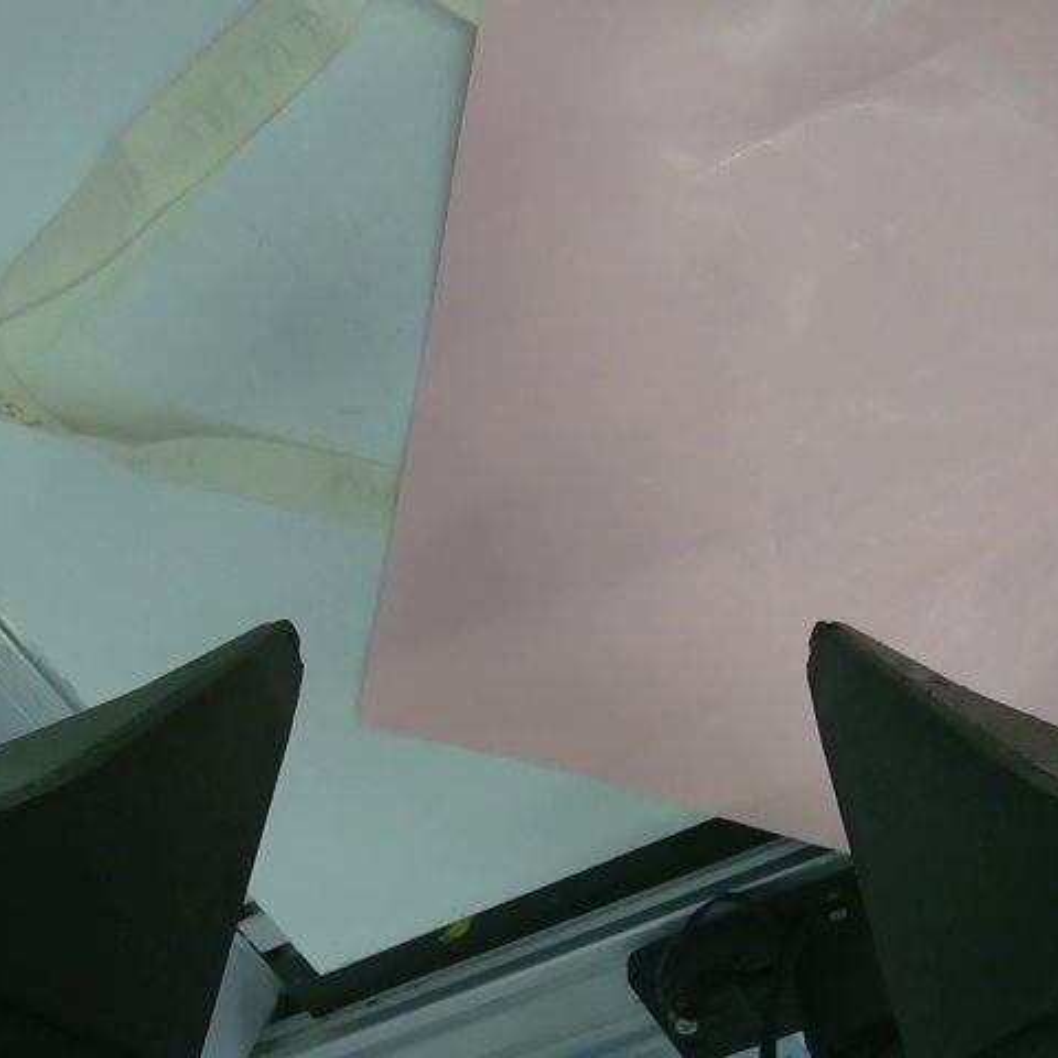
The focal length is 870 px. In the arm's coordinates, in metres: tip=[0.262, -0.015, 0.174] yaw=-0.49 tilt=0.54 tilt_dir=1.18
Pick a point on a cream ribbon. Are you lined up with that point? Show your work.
Cream ribbon: at (283, 42)
Spot straight below the gripper: (584, 436)
Error right in the image ≈ -0.091 m
Error up in the image ≈ 0.120 m
Image right, in the arm's axes = (cos(yaw), sin(yaw)) = (cos(-0.49), sin(-0.49)) = (0.882, -0.471)
Image up, in the arm's axes = (-sin(yaw), cos(yaw)) = (0.471, 0.882)
Move = error right * image right + error up * image up = -0.091 * (0.882, -0.471) + 0.120 * (0.471, 0.882) = (-0.024, 0.149) m
Target = tip + move = (0.262, -0.015) + (-0.024, 0.149) = (0.238, 0.134) m
Length of the move = sqrt((-0.024)^2 + 0.149^2) = 0.151 m
Lined up (within 0.02 m)? 0.151 >= 0.02, so no
